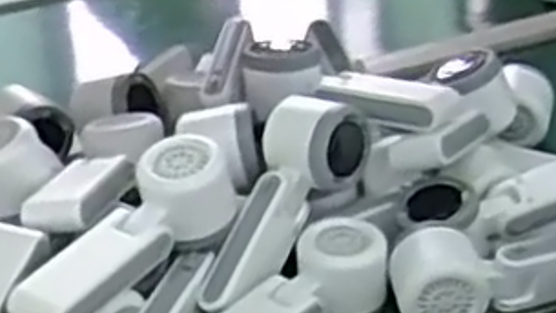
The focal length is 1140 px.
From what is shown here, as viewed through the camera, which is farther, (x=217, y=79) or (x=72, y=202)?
(x=217, y=79)

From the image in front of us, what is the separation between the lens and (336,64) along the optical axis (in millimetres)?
852

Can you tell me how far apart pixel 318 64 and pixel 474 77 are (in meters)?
0.115

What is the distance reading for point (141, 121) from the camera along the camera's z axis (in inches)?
32.23

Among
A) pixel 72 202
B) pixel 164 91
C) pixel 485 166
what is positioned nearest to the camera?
pixel 72 202

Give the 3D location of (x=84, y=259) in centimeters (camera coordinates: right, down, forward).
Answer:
(-11.2, 6.0, 66.7)

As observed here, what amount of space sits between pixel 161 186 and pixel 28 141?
10.2 cm

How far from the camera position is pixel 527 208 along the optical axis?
0.742 metres

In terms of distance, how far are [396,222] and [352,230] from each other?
0.047 metres

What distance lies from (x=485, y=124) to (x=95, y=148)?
0.923ft

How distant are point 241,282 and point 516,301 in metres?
0.176

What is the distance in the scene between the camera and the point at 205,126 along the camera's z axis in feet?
2.558

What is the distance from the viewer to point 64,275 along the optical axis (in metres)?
0.658

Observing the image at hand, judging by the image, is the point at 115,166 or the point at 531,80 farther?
the point at 531,80

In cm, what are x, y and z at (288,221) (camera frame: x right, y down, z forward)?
(0.7, 4.2, 73.4)

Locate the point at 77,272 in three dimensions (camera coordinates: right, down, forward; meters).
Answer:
(-0.115, 0.067, 0.659)

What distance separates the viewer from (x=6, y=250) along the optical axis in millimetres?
679

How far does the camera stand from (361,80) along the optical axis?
0.813 metres

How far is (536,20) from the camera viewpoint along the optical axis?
45.18 inches

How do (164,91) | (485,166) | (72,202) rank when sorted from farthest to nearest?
(164,91)
(485,166)
(72,202)

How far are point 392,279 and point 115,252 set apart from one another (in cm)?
17.0

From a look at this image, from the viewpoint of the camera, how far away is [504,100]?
850mm

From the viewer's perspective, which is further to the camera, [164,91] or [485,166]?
[164,91]
